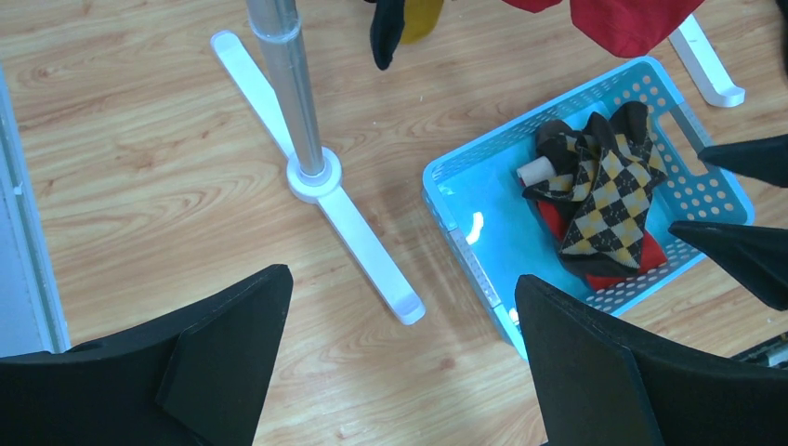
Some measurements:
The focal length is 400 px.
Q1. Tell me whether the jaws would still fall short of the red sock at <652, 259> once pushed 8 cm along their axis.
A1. yep

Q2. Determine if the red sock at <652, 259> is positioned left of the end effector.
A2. nope

